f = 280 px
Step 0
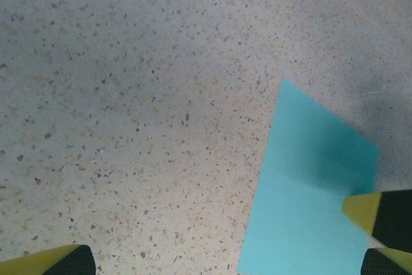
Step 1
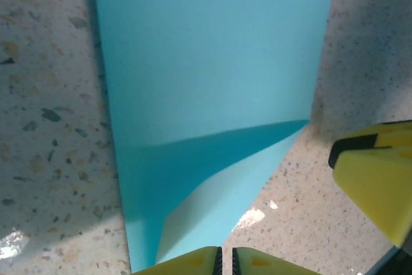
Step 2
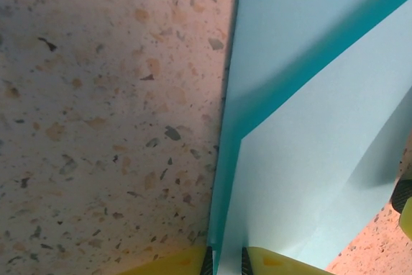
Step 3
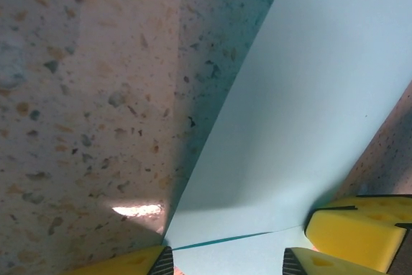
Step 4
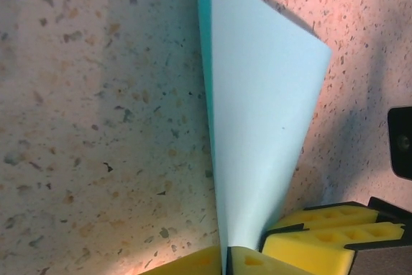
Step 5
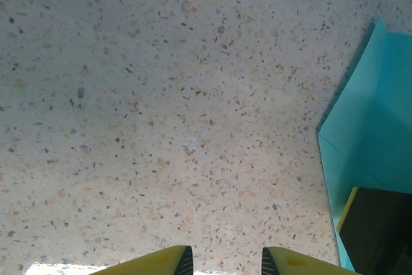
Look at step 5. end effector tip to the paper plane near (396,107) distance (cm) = 18.0
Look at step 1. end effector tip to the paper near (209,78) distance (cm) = 6.5
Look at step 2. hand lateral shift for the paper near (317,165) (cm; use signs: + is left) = -3.3
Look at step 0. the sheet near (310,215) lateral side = right
